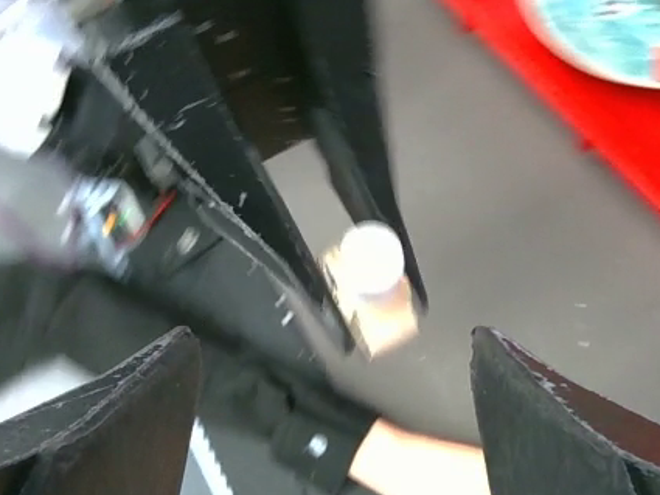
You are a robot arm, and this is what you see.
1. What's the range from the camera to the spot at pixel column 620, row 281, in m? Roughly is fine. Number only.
0.44
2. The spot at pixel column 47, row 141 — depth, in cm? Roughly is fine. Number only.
44
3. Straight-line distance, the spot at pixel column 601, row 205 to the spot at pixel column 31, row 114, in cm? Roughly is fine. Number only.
42
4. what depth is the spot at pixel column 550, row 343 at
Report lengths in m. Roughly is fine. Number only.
0.44
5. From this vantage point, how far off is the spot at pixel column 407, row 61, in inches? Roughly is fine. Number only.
21
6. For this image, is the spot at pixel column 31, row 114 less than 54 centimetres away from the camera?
yes
